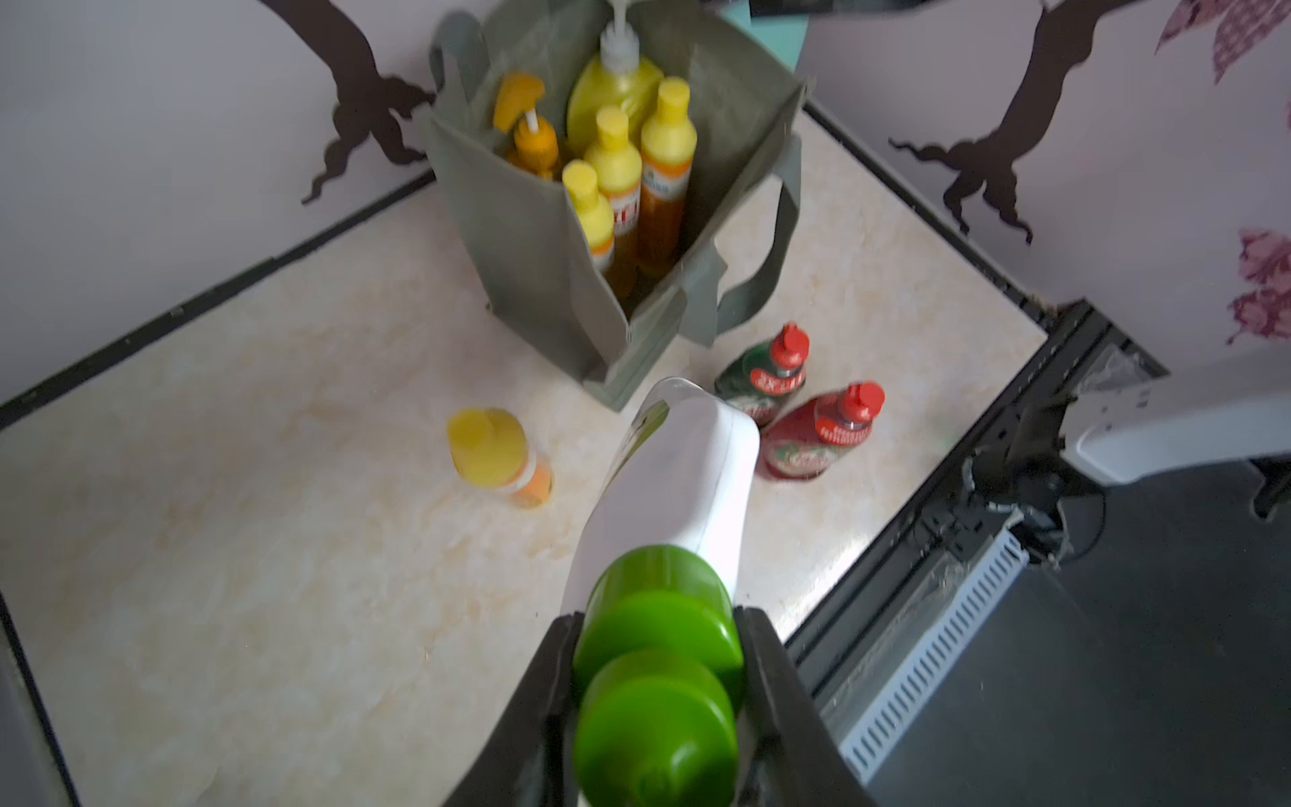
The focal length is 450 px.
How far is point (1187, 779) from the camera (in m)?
0.466
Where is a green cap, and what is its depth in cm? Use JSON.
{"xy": [656, 749], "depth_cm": 6.4}
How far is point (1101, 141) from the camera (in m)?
0.544
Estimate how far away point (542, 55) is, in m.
0.368
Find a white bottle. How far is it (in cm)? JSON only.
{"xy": [688, 497], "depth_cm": 11.5}
